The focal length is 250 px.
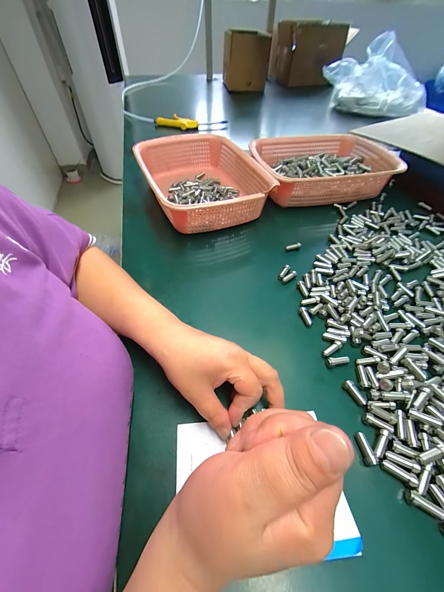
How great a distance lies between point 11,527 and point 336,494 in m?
0.170

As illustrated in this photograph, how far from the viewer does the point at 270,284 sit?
1.261 feet

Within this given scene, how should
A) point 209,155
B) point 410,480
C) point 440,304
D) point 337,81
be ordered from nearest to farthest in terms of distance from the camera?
point 410,480 → point 440,304 → point 209,155 → point 337,81

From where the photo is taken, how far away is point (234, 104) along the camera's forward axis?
44.36 inches

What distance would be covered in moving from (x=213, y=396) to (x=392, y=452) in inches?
6.85

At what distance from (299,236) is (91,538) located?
0.468 meters

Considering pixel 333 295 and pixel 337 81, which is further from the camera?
pixel 337 81

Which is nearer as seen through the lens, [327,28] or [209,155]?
[209,155]

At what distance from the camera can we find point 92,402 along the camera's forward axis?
0.662ft

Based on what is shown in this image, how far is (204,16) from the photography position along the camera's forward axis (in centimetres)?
172.9

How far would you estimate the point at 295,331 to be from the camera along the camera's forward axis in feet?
1.093

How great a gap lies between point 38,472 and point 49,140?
2764 mm

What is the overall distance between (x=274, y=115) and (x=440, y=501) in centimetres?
117.5

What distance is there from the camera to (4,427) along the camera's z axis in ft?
0.489

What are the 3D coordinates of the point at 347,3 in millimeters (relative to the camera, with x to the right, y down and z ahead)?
(620, -1445, 1243)

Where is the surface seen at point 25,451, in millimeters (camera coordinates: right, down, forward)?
(-120, 95, 153)

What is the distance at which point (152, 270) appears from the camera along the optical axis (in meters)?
0.388

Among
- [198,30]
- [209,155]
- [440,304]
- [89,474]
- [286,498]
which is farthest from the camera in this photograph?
[198,30]

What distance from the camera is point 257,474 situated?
0.107 metres

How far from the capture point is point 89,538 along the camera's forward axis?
163 millimetres

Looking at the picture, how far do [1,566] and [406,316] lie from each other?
1.399 ft

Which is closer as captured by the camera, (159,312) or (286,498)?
(286,498)

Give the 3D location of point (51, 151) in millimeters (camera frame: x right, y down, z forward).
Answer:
(-1454, -1227, 2140)
